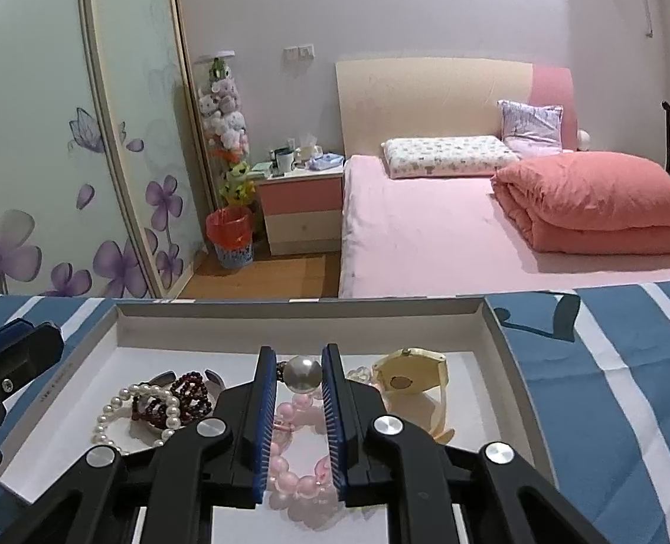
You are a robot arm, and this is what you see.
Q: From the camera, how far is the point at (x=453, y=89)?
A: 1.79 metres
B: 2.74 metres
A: A: 1.79 metres
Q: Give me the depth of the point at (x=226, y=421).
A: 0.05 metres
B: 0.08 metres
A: B: 0.08 metres
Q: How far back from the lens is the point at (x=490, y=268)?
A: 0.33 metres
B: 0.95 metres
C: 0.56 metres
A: B: 0.95 metres
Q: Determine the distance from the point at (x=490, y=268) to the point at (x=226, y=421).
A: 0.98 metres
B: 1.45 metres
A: A: 0.98 metres
